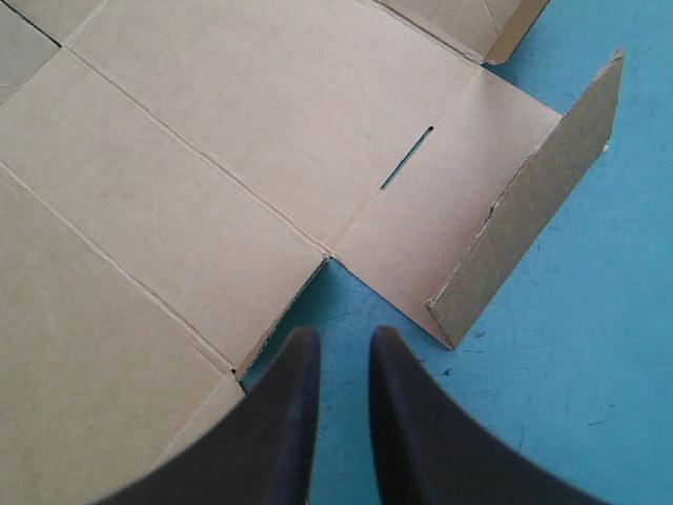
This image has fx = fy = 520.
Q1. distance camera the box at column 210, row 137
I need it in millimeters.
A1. Roughly 397 millimeters.

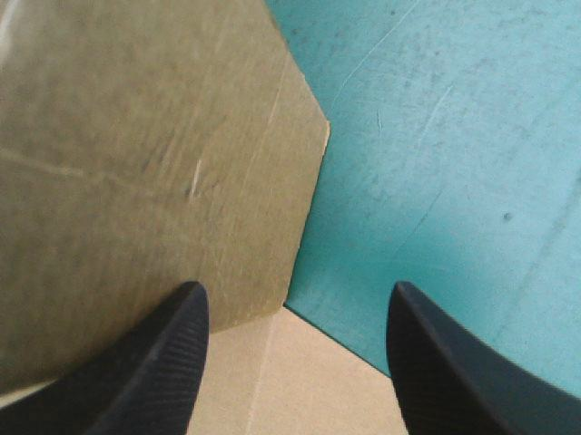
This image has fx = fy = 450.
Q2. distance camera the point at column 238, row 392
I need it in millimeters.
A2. Roughly 242 millimeters.

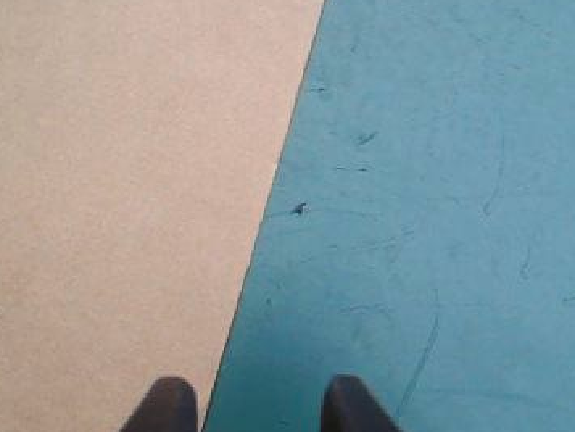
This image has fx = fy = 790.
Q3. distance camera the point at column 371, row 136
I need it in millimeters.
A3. Roughly 275 millimeters.

